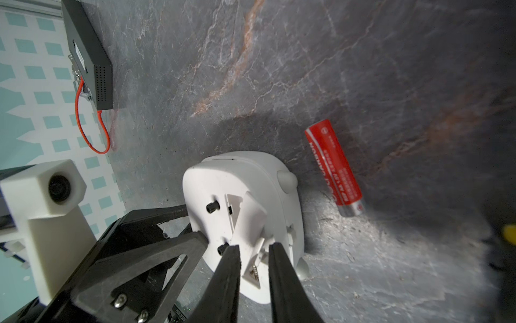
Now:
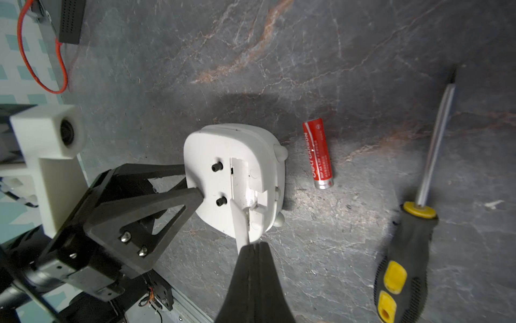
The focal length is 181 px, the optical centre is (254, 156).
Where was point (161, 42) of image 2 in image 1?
[162, 86]
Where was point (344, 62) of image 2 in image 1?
[342, 39]
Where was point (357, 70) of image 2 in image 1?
[363, 44]
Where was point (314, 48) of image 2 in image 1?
[301, 37]
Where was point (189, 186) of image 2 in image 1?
[194, 229]
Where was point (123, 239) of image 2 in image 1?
[117, 304]
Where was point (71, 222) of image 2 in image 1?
[66, 286]
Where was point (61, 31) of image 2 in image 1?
[98, 100]
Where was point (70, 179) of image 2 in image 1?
[73, 235]
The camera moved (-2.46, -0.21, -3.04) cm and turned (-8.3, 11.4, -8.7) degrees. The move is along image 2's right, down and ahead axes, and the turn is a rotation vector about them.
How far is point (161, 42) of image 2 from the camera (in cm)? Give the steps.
Same point in image 1: (162, 86)
Lens distortion: small, but non-square pixels can throw off triangulation
Depth ≈ 20.2 cm
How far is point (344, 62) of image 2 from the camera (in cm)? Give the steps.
Same point in image 1: (342, 39)
Lens distortion: small, but non-square pixels can throw off triangulation
Depth ≈ 11.6 cm
